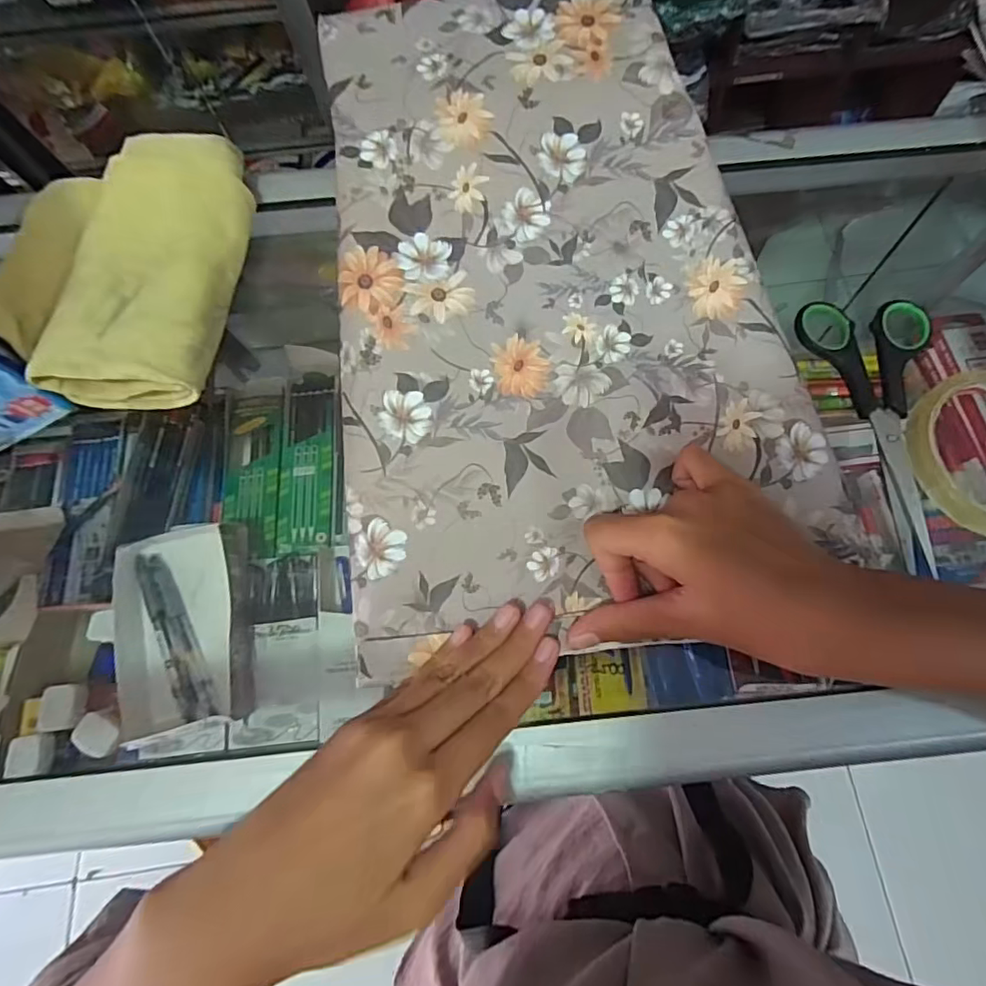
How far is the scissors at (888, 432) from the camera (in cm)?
30.1
